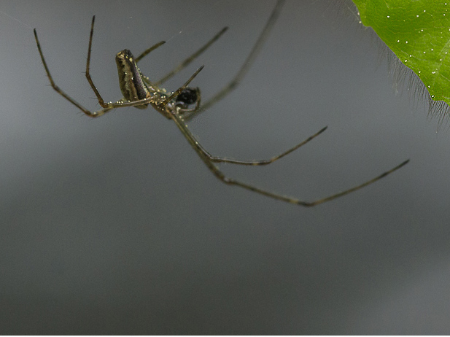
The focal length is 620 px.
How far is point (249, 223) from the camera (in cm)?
5.5
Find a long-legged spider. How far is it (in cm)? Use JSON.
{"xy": [185, 100], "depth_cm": 3.9}
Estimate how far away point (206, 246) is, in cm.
5.4
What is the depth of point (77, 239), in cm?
5.4
